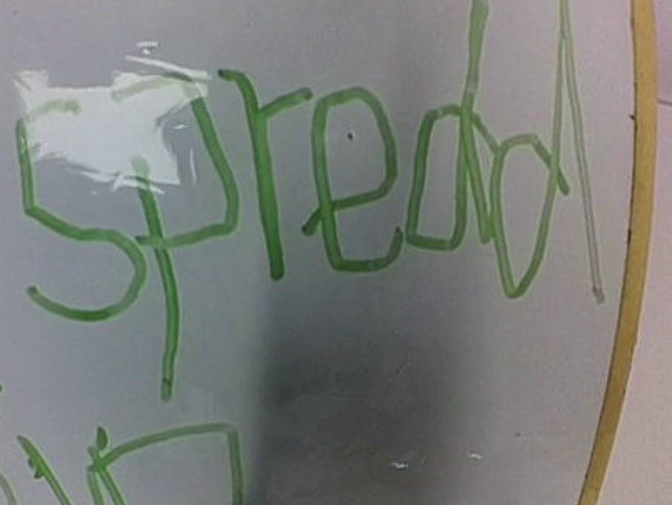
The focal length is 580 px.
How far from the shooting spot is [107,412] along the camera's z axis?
0.115m

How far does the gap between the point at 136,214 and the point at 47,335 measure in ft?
0.109

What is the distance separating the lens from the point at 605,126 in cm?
11.1

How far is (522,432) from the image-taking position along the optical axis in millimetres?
130

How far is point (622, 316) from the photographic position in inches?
4.90

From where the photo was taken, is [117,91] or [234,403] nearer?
[117,91]

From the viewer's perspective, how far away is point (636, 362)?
0.832 feet

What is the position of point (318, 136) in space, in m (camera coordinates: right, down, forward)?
(-0.003, -0.021, 0.105)

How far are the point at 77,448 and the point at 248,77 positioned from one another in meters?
0.090

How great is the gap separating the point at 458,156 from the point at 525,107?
1.7 cm

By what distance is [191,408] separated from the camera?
0.117 meters

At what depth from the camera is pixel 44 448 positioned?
11.6 cm

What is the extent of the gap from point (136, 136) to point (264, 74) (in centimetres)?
2.6

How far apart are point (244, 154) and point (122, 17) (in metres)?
0.034

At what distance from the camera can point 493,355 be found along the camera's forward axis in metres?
0.123

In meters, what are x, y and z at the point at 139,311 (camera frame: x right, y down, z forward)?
(-0.039, 0.012, 0.110)

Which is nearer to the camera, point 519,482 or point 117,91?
point 117,91

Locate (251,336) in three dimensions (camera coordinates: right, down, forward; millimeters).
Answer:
(-17, 17, 114)

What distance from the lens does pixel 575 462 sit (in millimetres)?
136

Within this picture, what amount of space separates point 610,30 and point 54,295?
0.416 ft
